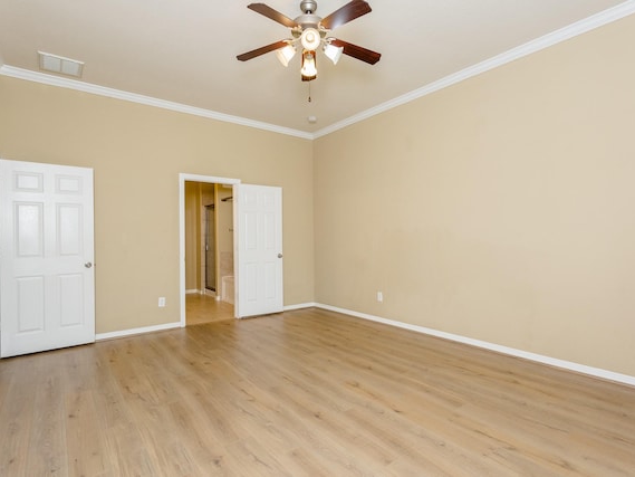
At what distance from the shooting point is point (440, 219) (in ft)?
13.8

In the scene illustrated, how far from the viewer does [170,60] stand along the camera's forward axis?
3.62 m

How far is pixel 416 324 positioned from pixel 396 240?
1.12m

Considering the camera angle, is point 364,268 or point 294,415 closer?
point 294,415

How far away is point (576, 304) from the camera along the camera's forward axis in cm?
309

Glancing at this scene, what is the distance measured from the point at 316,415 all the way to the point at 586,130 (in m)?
3.25

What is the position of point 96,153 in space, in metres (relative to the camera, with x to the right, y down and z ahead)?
(-2.67, -1.02, 4.24)

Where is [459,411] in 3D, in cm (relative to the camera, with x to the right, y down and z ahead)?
(99, 121, 245)

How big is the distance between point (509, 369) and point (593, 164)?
1939 mm

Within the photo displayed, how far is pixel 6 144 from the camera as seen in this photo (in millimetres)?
3745

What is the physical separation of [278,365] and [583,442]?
236 cm

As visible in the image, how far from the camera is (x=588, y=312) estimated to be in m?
3.02

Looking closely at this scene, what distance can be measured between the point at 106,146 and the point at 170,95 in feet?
3.32

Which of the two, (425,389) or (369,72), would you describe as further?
(369,72)

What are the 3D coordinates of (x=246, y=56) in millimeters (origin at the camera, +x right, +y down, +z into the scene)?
(-569, -1451, 2792)

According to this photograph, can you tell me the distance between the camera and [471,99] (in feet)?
12.7

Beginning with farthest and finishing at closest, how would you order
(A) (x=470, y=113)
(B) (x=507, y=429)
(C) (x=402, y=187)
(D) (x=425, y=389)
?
(C) (x=402, y=187) → (A) (x=470, y=113) → (D) (x=425, y=389) → (B) (x=507, y=429)

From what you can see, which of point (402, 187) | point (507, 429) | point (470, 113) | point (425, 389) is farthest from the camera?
point (402, 187)

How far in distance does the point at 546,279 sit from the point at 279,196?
12.7ft

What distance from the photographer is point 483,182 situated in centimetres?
377

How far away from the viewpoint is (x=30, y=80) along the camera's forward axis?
3865 millimetres

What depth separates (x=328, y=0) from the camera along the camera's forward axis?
8.91 feet

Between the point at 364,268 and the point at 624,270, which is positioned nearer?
the point at 624,270
